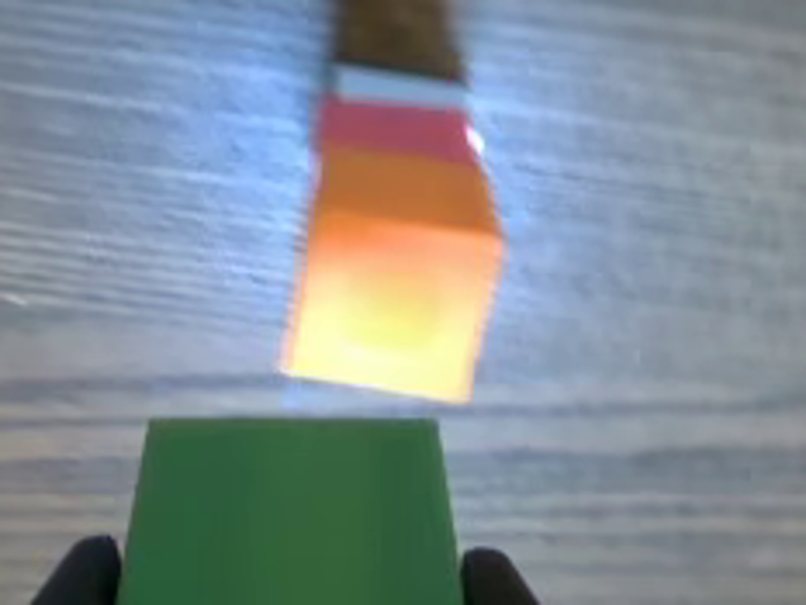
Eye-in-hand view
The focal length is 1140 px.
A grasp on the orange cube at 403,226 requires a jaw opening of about 2.7 cm.
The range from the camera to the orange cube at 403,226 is 15.7 cm.
